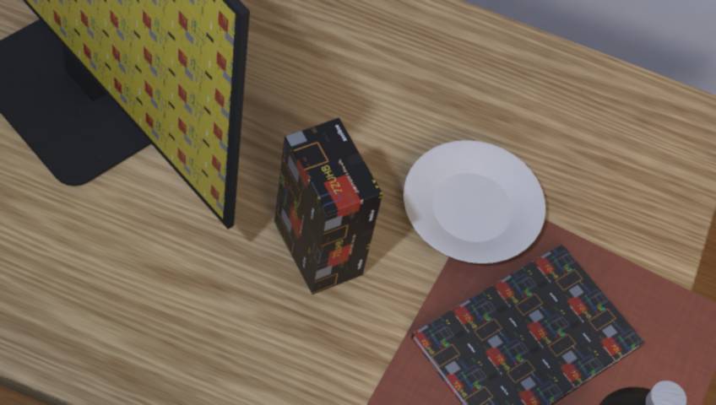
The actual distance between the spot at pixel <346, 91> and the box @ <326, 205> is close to 1.1 feet.
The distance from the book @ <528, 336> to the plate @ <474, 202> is 0.6 feet.
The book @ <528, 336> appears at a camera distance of 4.9 feet.
